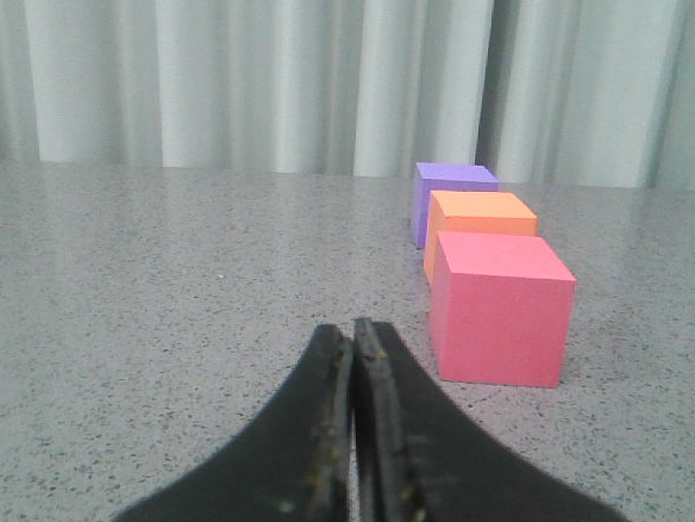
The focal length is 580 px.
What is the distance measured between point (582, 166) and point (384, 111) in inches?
10.37

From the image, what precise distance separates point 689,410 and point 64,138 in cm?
68.6

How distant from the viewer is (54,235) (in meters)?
0.475

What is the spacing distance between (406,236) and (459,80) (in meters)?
0.263

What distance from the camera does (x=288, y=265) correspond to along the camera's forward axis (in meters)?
0.435

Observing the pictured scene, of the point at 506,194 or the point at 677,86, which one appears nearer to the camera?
the point at 506,194

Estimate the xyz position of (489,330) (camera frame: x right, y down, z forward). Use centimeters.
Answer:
(7.1, 3.4, 29.2)

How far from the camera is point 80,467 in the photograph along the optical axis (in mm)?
237

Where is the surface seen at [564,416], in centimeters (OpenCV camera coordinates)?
(10.3, 7.3, 28.1)

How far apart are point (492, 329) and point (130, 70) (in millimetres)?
594

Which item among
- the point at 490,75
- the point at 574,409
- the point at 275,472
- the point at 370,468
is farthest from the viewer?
the point at 490,75

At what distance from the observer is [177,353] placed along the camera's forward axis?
0.318m

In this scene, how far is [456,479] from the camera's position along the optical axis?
0.067 m

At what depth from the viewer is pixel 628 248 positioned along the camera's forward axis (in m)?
0.504

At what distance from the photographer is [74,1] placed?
0.654 m

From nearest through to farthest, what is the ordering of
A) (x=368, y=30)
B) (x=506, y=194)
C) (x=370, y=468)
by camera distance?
1. (x=370, y=468)
2. (x=506, y=194)
3. (x=368, y=30)

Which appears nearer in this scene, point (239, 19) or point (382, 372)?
point (382, 372)

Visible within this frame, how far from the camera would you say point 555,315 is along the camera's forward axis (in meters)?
0.287

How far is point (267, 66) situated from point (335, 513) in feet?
2.221

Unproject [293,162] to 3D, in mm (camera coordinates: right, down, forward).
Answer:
(-67, -121, 711)

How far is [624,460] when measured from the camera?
0.255m

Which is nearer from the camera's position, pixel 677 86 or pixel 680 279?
pixel 680 279

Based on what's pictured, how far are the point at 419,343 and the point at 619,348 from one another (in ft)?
0.382
